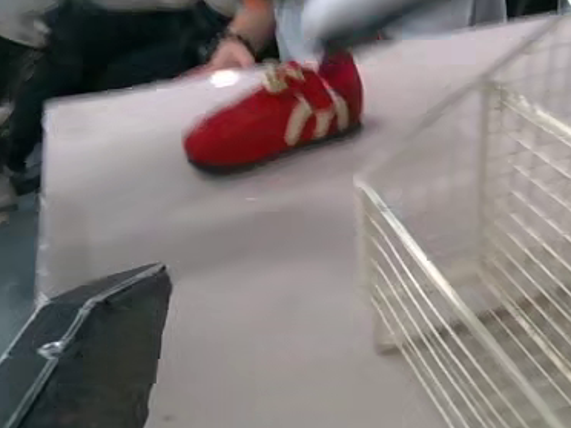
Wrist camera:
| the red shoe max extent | 0.153 m |
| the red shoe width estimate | 0.059 m |
